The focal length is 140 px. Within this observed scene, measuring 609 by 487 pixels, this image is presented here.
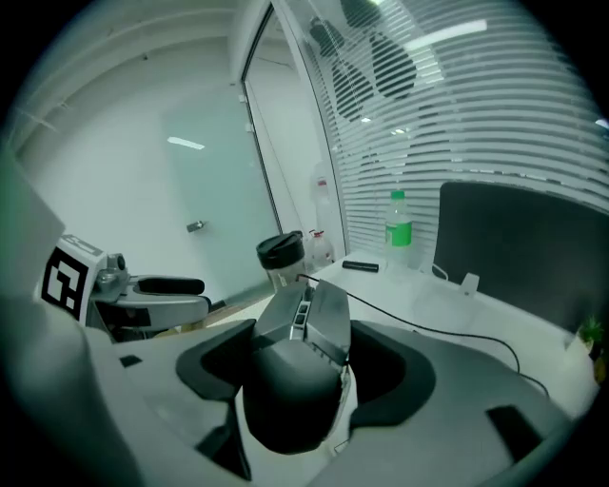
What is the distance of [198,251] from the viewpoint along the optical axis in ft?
3.860

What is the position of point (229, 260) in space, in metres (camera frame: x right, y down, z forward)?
(-0.739, 0.114, 1.320)

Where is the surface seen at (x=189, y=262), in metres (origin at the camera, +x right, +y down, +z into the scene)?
(-1.107, 0.129, 1.166)

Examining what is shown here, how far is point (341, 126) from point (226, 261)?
138.7 cm

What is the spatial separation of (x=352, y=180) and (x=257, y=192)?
100.7 cm

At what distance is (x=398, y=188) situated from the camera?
35.1 cm

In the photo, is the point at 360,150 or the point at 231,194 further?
the point at 231,194

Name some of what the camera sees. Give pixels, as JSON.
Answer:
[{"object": "black angular wired computer mouse", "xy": [290, 400]}]

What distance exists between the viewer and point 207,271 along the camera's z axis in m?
1.262

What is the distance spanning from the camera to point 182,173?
3.059ft

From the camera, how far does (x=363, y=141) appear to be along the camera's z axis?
0.379m

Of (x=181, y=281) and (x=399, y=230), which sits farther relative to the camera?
(x=399, y=230)

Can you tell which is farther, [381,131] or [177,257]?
[177,257]

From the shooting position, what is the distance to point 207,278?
1.281 metres

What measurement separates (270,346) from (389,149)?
498 millimetres

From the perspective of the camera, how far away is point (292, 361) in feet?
0.245

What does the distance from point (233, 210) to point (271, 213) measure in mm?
355

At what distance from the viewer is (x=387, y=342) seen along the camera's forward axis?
6.2 cm
